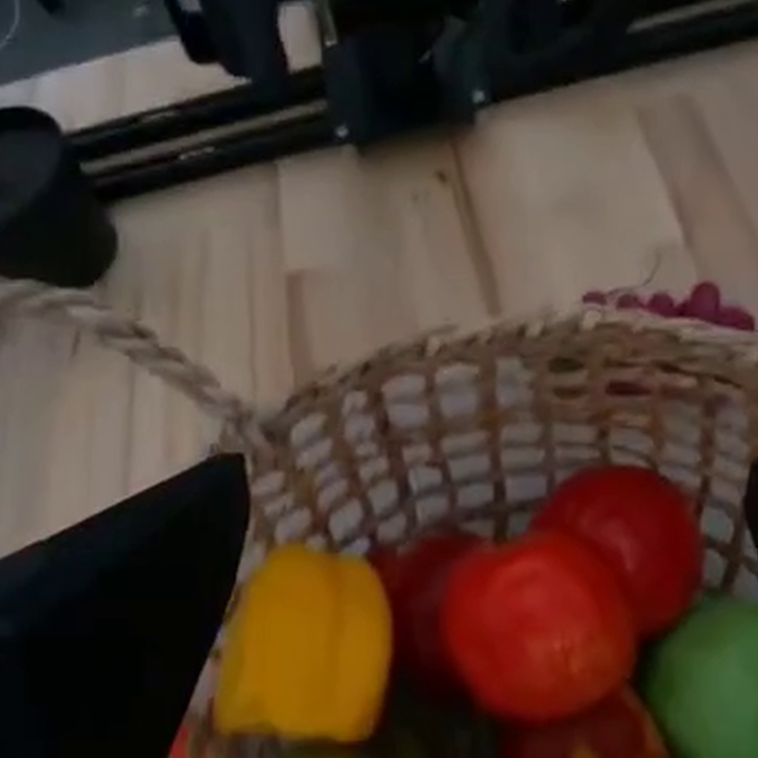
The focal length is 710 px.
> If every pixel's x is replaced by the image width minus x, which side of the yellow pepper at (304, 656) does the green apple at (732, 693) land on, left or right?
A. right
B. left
B
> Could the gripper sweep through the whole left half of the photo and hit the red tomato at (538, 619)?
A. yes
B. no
B
